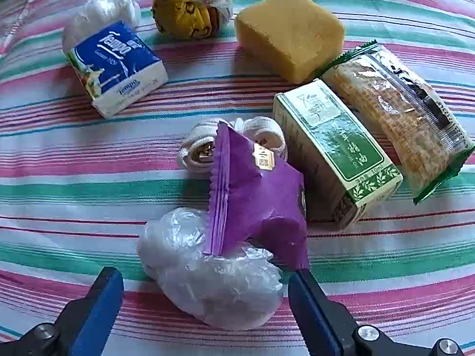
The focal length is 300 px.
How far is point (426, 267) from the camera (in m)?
0.121
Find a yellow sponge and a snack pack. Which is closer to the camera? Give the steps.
Yellow sponge: pixel (288, 31), depth ≈ 15.7 cm
Snack pack: pixel (255, 195), depth ≈ 11.3 cm
Depths: 11.3 < 15.7
Closer to the camera: snack pack
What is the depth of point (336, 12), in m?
0.202
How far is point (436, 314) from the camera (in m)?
0.110
